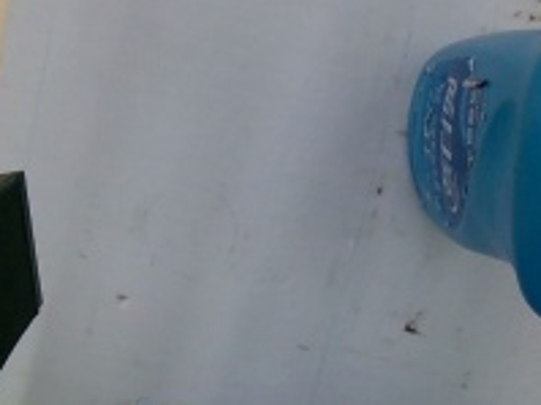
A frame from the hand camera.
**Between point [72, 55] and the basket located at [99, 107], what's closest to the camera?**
No basket in view

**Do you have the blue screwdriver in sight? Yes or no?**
No

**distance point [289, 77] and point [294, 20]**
0.029 meters

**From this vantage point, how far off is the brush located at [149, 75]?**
Can't see any brush

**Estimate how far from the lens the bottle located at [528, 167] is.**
0.144 meters

